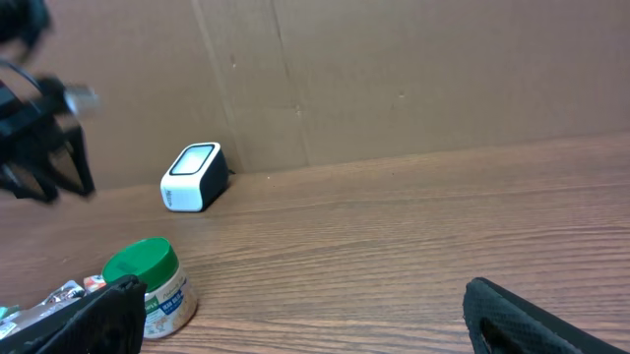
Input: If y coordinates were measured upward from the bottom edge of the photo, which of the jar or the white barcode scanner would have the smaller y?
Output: The jar.
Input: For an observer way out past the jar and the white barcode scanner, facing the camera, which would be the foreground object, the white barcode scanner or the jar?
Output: The white barcode scanner.
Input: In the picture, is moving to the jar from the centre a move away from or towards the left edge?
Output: Towards.
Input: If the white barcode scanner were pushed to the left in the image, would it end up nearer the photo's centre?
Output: No.
